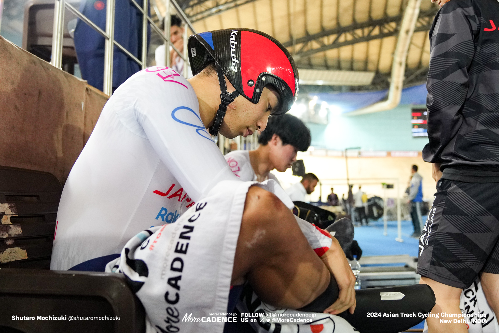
(1) So which is further, the white water bottle at 356,271 or the red and black aero helmet at 245,66?
Solution: The white water bottle
(2) Straight-line distance, the white water bottle at 356,271 to the cyclist wearing aero helmet at 180,151? A rough figure will do. Spell it out.
Solution: One hundred nine centimetres
(3) Can you tell how far the cyclist wearing aero helmet at 180,151 is from the camera? A rough figure will do. Spell it out.
Solution: Eighty-six centimetres
